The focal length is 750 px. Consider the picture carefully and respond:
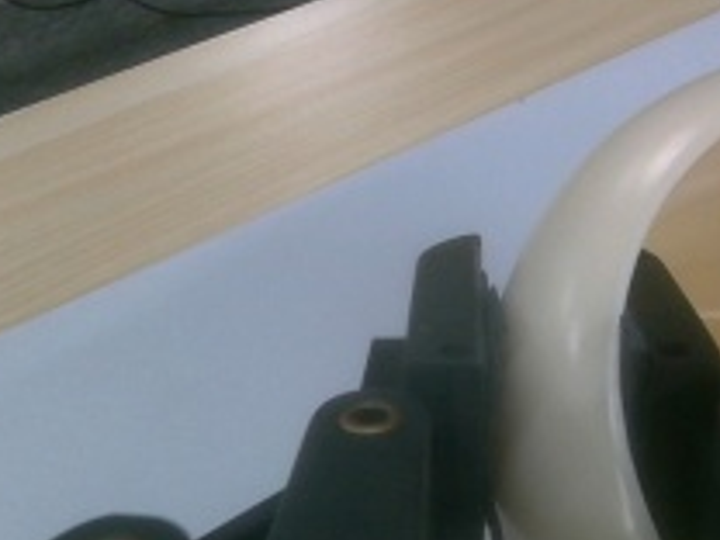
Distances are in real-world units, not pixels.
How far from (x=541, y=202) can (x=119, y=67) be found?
3.840 feet

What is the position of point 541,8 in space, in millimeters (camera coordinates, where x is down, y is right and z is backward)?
(-109, 76, -305)

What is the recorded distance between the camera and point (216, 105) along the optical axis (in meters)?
0.284

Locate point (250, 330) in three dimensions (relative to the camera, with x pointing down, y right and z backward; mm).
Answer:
(17, -29, -213)

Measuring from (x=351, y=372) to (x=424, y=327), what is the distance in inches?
4.87

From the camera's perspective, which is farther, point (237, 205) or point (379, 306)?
point (237, 205)

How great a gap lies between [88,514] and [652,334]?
15.9 centimetres

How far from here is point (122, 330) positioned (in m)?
0.216

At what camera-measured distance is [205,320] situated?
0.216m

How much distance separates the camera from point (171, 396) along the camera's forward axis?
0.205 metres

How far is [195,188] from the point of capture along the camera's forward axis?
0.266 m

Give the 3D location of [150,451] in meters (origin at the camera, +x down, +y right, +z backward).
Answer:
(0.046, -0.052, -0.198)

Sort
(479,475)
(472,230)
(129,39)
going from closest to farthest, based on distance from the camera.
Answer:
(479,475) → (472,230) → (129,39)

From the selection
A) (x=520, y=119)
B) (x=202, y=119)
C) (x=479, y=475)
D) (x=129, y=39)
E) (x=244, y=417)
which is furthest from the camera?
(x=129, y=39)

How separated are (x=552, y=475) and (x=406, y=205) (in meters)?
0.163

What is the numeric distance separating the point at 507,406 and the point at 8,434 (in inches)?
6.40

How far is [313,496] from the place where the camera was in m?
0.063

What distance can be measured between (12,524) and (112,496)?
0.023m

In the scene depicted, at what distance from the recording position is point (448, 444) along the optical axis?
0.077m

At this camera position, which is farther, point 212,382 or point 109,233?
point 109,233

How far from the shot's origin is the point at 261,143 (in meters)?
0.274

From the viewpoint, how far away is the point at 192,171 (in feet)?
0.884

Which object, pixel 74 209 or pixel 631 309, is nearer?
pixel 631 309
